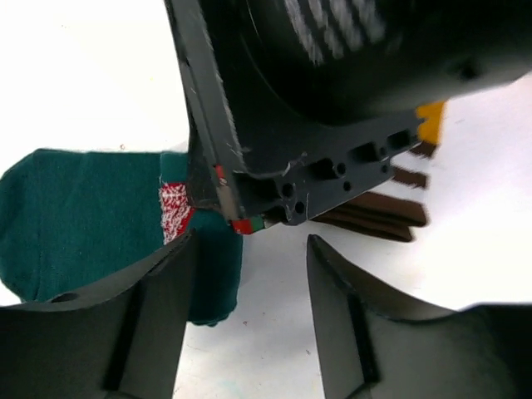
(1) Camera view: the sock at [81, 215] left or right of the gripper?
Solution: left
